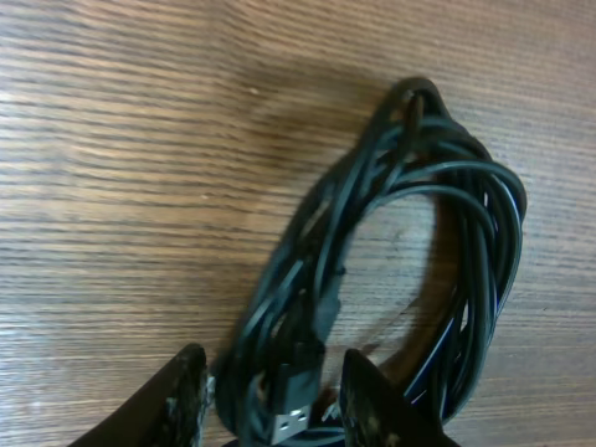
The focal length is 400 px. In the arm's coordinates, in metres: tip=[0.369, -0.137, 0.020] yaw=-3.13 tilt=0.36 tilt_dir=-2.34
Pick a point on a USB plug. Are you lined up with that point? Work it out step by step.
USB plug: pixel (291, 420)
Going straight down, the gripper lands at: (257, 329)
Gap right in the picture ~ 0.008 m
Gap up in the picture ~ -0.023 m
Picture right, in the arm's axes = (cos(yaw), sin(yaw)) = (cos(-3.13), sin(-3.13)) = (-1.000, -0.012)
Picture up, in the arm's axes = (-sin(yaw), cos(yaw)) = (0.012, -1.000)
Move = gap right * picture right + gap up * picture up = 0.008 * (-1.000, -0.012) + (-0.023) * (0.012, -1.000) = (-0.008, 0.023) m
Target = tip + move = (0.369, -0.137) + (-0.008, 0.023) = (0.361, -0.114) m
Length of the move = sqrt((-0.008)**2 + 0.023**2) = 0.024 m
Lined up (within 0.02 m)? 0.024 >= 0.02, so no
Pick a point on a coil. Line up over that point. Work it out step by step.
Coil: pixel (465, 236)
Going straight down, the gripper lands at: (257, 329)
Gap right in the picture ~ 0.074 m
Gap up in the picture ~ 0.021 m
Picture right, in the arm's axes = (cos(yaw), sin(yaw)) = (cos(-3.13), sin(-3.13)) = (-1.000, -0.012)
Picture up, in the arm's axes = (-sin(yaw), cos(yaw)) = (0.012, -1.000)
Move = gap right * picture right + gap up * picture up = 0.074 * (-1.000, -0.012) + 0.021 * (0.012, -1.000) = (-0.074, -0.022) m
Target = tip + move = (0.369, -0.137) + (-0.074, -0.022) = (0.295, -0.159) m
Length of the move = sqrt((-0.074)**2 + (-0.022)**2) = 0.077 m
Lined up already (within 0.02 m)? 0.077 >= 0.02, so no
